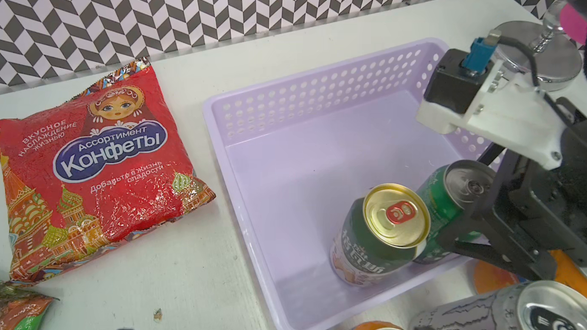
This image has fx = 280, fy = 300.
The distance separating the lavender basket @ (313,86) and the dark green gold-topped can @ (383,236) is roughly 22 centimeters.
The length of the dark green gold-topped can is about 11 centimeters.
Looking at the lavender basket and the dark green gold-topped can, what sits nearer the lens is the dark green gold-topped can.
